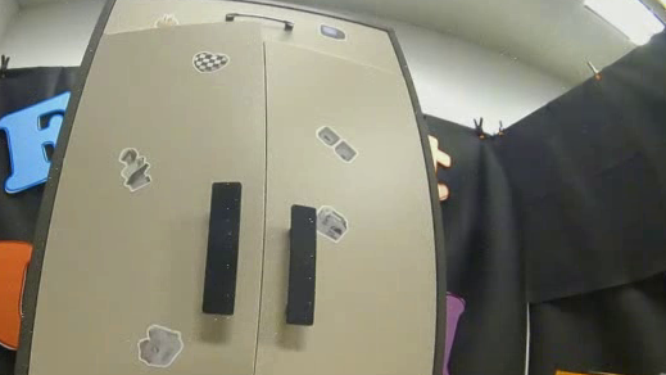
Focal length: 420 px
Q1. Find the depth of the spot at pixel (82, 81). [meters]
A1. 0.491

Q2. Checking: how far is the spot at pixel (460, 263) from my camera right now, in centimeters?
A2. 115.3

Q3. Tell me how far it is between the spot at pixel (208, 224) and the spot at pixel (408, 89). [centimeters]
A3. 42.5

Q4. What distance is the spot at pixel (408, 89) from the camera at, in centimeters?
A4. 66.0

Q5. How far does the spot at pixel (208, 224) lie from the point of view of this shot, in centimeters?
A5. 42.1

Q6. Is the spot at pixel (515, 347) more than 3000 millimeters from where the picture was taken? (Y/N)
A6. N

